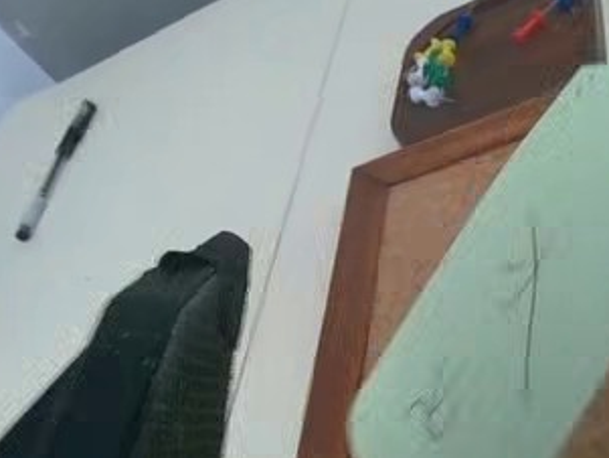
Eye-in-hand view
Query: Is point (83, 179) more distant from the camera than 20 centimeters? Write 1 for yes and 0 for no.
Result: 1
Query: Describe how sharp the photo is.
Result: soft and slightly blurry
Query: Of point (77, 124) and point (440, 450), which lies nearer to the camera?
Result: Point (440, 450)
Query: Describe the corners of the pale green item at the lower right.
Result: rounded
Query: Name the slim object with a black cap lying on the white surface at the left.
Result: a pen
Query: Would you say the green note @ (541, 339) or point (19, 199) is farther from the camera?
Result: Point (19, 199)
